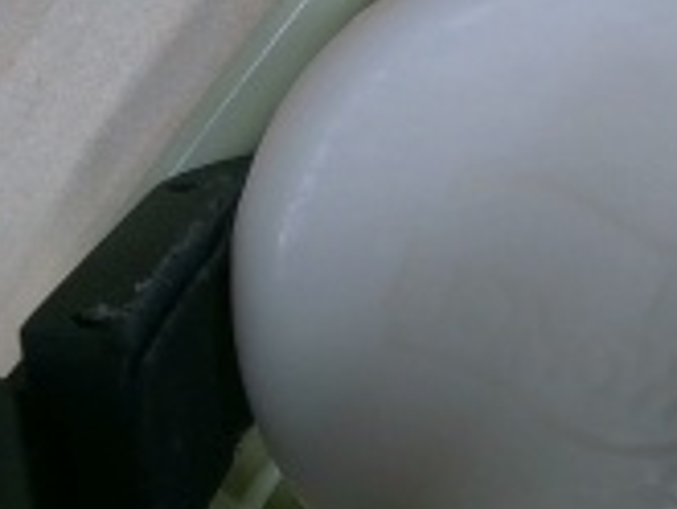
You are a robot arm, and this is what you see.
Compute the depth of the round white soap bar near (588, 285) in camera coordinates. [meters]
0.072 m, roughly.
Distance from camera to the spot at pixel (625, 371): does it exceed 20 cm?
No
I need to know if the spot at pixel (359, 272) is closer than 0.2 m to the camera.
Yes
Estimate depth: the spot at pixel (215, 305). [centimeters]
I'd say 8.4 cm.
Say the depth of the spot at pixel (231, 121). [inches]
About 4.5 in from the camera.
